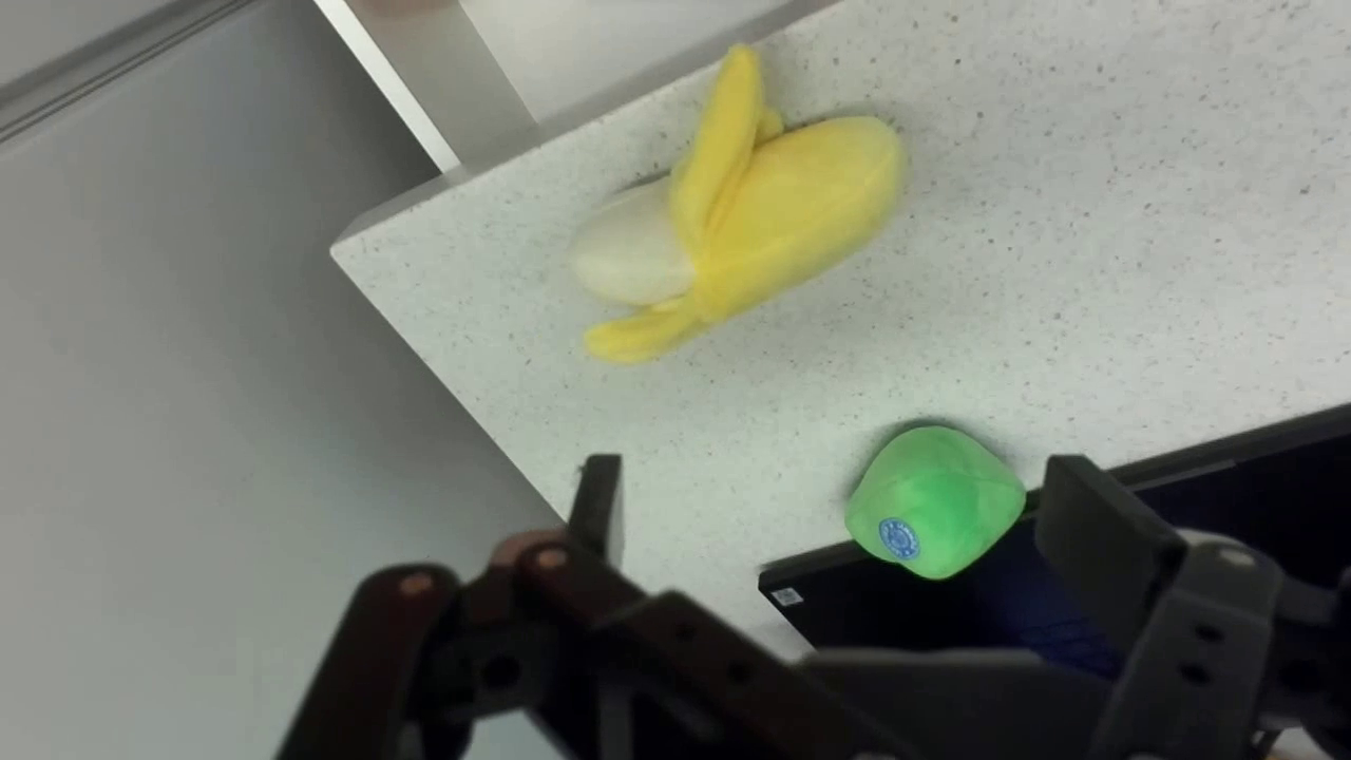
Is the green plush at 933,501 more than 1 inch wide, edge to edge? Yes.
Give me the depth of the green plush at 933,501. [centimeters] 33.5 centimeters.
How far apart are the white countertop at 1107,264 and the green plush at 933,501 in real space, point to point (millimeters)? 118 millimeters.
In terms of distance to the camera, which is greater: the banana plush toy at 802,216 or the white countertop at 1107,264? The white countertop.
